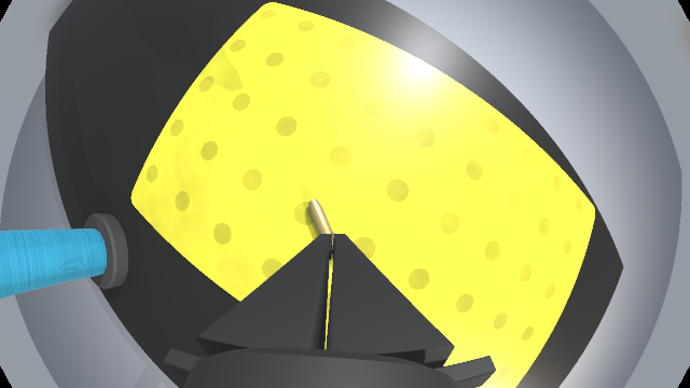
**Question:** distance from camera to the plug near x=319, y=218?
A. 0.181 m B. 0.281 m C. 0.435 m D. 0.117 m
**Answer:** A.

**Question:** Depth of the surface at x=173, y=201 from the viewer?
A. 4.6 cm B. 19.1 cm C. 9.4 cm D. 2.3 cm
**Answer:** B.

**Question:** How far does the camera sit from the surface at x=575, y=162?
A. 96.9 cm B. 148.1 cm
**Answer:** A.

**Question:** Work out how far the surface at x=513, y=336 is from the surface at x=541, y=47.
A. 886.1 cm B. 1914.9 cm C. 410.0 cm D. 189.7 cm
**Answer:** D.

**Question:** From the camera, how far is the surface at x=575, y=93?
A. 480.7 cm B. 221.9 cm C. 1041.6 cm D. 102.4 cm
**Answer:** D.

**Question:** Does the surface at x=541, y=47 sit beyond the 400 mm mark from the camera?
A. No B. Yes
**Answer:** B.

